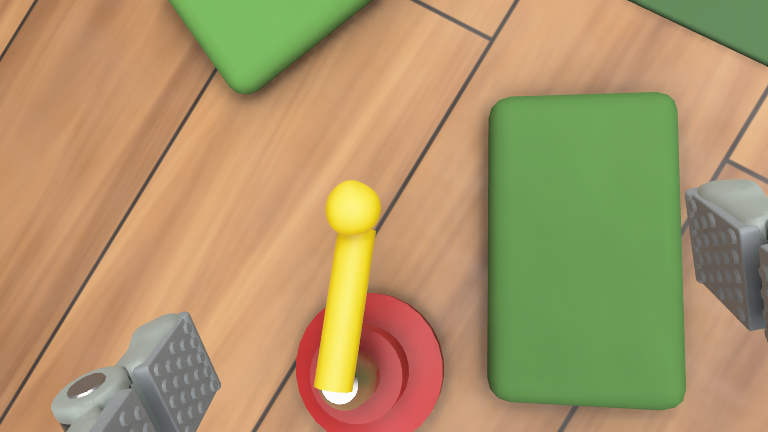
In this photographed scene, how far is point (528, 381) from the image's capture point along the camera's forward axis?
291 mm

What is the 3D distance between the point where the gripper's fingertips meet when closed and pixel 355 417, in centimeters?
16.3

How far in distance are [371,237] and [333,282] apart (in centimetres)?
2.4

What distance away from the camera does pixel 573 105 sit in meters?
0.303

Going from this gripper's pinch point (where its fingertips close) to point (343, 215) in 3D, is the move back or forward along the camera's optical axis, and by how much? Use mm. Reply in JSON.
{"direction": "forward", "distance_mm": 92}

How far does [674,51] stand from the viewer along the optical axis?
0.318 metres

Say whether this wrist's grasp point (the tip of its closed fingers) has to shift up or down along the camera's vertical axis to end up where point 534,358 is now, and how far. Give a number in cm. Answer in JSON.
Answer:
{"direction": "down", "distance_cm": 4.7}

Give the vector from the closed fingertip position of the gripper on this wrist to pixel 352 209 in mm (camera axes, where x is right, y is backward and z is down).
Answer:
(-24, -91, -21)

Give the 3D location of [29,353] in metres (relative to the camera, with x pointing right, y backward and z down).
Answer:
(-0.204, -0.364, 0.079)

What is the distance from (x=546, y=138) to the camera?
0.303 metres

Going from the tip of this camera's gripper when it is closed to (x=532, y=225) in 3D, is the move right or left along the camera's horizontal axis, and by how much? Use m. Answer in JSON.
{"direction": "right", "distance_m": 0.059}

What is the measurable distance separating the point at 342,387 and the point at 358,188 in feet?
0.256

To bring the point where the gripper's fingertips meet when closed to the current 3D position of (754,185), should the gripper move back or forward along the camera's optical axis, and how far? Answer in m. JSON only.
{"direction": "back", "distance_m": 0.021}

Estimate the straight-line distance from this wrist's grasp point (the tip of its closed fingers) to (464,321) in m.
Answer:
0.179

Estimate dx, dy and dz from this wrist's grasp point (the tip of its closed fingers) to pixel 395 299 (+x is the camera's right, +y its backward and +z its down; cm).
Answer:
(-0.6, -17.3, 2.4)

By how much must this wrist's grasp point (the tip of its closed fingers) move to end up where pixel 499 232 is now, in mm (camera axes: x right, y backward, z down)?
(44, -155, -10)

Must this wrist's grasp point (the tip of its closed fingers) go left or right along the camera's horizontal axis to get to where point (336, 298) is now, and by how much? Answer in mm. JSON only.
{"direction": "left", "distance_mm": 30}

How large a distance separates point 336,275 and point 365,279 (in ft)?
0.039

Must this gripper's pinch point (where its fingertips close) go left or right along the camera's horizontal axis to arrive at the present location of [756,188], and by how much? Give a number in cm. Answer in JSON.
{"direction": "right", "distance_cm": 6.2}

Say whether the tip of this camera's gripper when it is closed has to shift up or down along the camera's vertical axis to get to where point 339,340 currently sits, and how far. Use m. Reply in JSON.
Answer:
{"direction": "down", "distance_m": 0.030}
